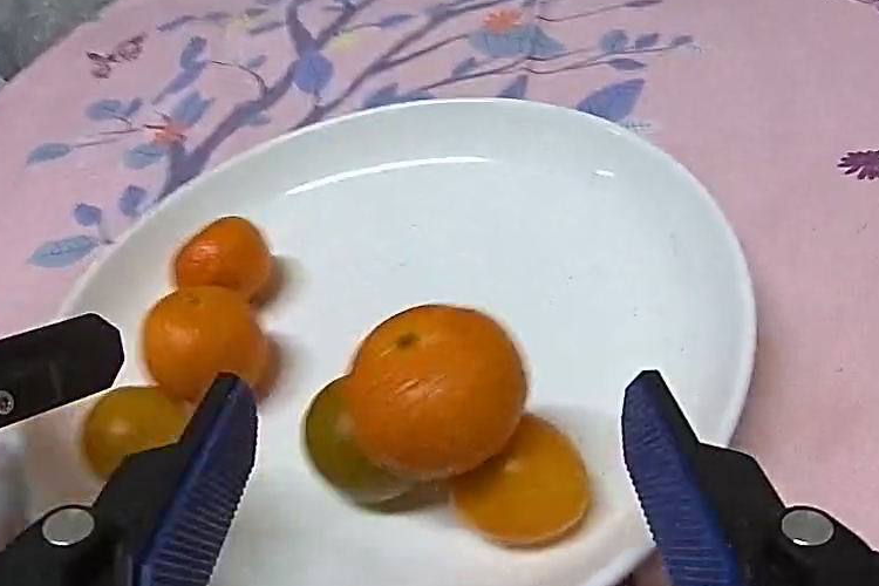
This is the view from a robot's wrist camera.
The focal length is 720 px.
Which way does the orange fruit @ (434,385) need to move relative to the camera to reach the white plate @ (551,220), farther or closer?
Farther.
Does the orange fruit @ (434,385) span less than 20 mm in width? Yes or no?
No.
Assuming the white plate @ (551,220) stays put, should the orange fruit @ (434,385) be carried down or up in the picture to reach it?
Up.
